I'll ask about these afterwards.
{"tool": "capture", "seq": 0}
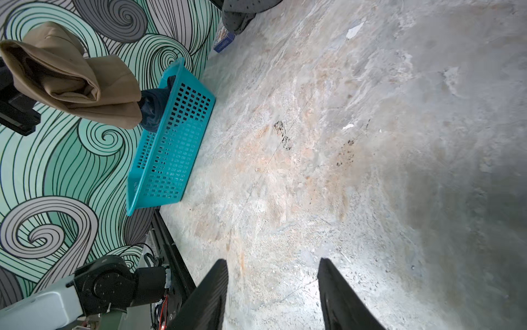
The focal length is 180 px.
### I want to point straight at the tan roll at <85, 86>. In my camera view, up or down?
I'd say up.

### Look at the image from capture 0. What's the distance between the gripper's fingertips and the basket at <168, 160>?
approx 40.3 cm

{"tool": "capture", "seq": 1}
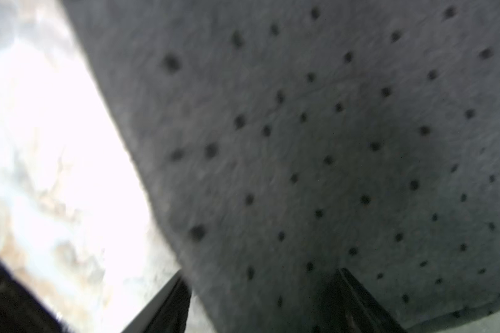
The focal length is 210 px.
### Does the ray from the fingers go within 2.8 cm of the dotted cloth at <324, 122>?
No

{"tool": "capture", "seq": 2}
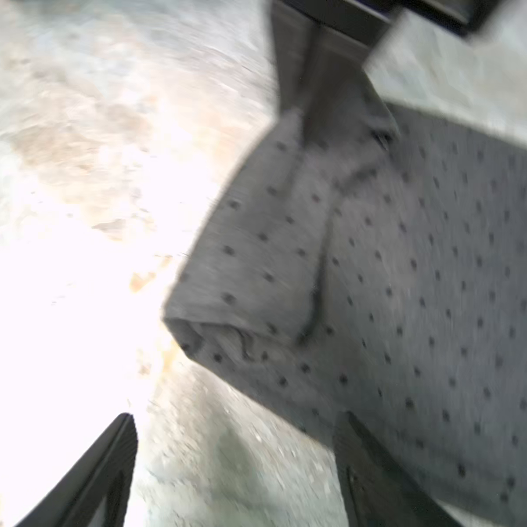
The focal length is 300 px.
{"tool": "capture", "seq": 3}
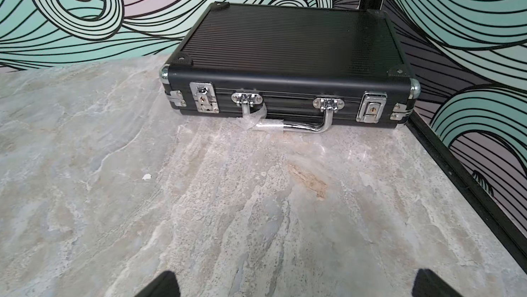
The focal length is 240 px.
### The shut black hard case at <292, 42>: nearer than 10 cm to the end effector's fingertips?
No

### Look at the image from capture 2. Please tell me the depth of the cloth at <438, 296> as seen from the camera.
The camera is 18.6 cm from the cloth at <438, 296>.

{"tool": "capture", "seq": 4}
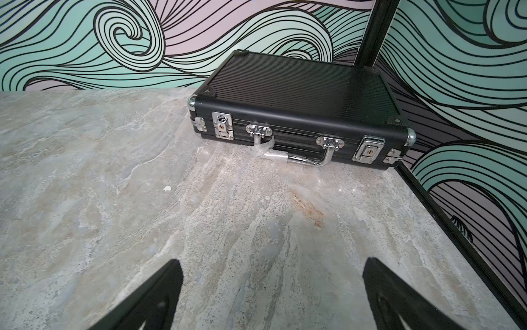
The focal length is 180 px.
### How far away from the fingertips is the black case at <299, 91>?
Distance is 24.8 cm.

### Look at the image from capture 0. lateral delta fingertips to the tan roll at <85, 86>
Roughly 29.3 cm left.

